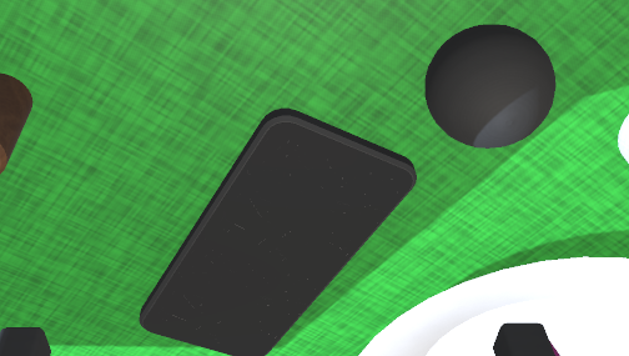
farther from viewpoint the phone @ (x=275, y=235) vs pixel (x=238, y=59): phone @ (x=275, y=235)
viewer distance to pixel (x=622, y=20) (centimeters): 24.2
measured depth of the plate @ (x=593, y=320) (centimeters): 35.3
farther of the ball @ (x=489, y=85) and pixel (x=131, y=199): pixel (x=131, y=199)
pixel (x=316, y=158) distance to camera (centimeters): 26.0
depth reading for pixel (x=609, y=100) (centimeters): 26.5
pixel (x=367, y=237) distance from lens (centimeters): 29.3
